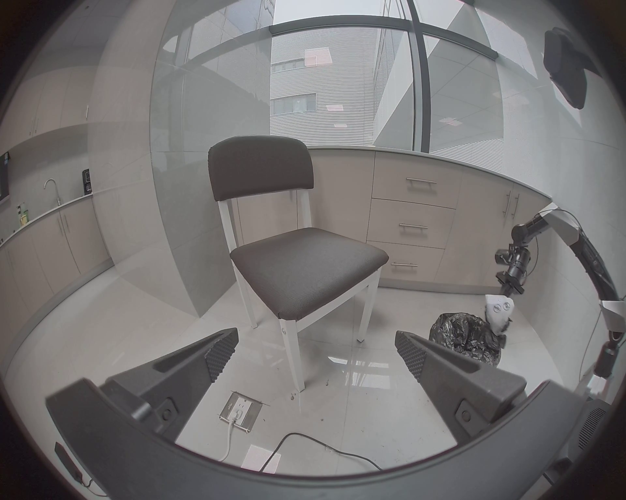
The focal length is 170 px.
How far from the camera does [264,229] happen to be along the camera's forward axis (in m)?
0.972

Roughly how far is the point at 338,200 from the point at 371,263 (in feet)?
1.569

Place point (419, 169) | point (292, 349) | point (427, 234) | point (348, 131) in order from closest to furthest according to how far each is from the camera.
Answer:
1. point (292, 349)
2. point (419, 169)
3. point (427, 234)
4. point (348, 131)

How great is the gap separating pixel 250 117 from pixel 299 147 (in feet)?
2.428

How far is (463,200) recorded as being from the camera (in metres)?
0.648

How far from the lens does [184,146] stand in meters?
0.549

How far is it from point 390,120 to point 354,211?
0.862 m

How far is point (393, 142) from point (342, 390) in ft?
5.047

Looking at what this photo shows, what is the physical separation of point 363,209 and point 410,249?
346mm

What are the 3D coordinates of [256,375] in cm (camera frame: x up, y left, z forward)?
(-48.0, 21.3, 52.7)

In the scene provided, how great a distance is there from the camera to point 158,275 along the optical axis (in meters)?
0.701

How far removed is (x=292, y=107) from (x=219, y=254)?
128.3 centimetres

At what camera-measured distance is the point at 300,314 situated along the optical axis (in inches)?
11.57

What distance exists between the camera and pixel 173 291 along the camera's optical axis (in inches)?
28.28

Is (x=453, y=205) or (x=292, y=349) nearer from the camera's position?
(x=292, y=349)

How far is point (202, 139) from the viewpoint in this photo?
2.071 feet

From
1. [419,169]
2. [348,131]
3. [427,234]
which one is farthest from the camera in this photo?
[348,131]

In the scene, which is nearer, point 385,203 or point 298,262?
point 298,262

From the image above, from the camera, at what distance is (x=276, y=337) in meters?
0.704

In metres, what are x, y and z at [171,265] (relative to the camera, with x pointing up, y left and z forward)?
(-0.072, 0.633, 0.620)

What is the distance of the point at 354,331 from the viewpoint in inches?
28.93

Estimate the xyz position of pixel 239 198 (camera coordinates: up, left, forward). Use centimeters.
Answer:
(29.5, 43.0, 91.6)

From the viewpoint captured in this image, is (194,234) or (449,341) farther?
(194,234)
